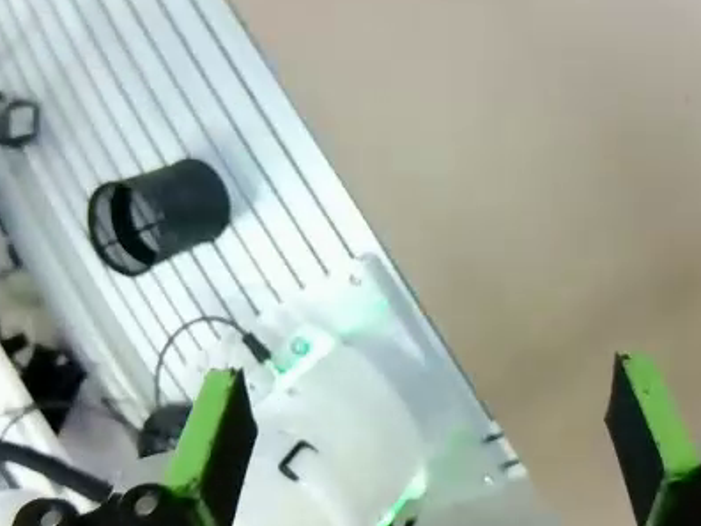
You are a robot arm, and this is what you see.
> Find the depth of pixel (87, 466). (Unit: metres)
0.687 metres
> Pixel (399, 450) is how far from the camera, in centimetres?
49.2 centimetres
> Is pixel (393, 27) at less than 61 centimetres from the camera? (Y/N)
Y
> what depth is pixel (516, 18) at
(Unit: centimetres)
29.0 centimetres
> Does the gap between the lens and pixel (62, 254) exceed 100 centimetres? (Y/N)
N
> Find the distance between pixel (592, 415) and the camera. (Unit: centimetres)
34.1 centimetres
